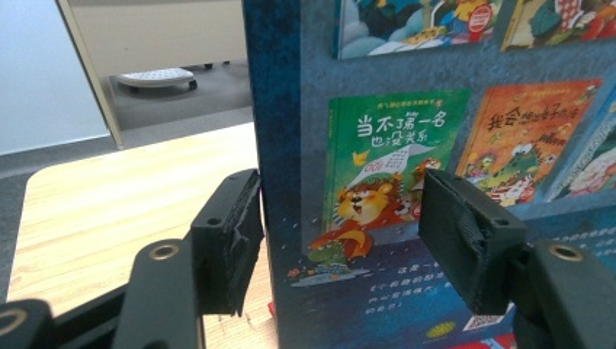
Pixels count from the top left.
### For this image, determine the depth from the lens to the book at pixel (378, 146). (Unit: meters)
That's 0.086 m.

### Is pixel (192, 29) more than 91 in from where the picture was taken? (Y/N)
N

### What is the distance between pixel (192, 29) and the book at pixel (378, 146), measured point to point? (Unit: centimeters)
Straight line: 147.3 cm.

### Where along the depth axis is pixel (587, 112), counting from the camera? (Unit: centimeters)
Estimated at 9.4 cm.

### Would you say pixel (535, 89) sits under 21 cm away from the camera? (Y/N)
Y

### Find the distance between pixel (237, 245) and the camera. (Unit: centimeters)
The camera is 7.5 cm from pixel (237, 245).

